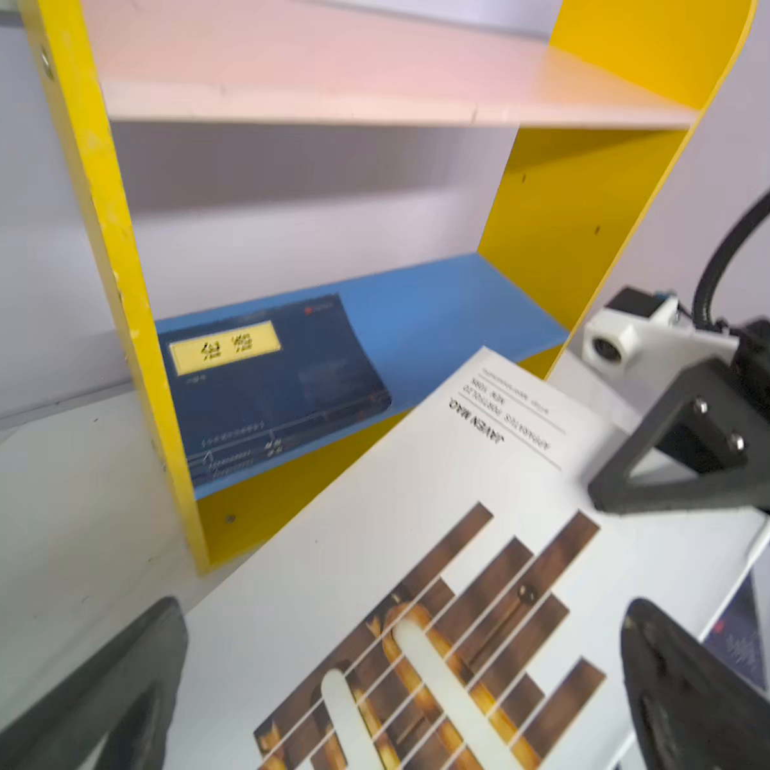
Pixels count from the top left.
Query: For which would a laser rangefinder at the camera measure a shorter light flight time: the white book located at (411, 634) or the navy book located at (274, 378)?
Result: the white book
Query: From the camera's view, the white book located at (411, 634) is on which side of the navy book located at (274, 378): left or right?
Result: right
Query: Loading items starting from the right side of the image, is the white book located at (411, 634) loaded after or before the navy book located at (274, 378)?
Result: before
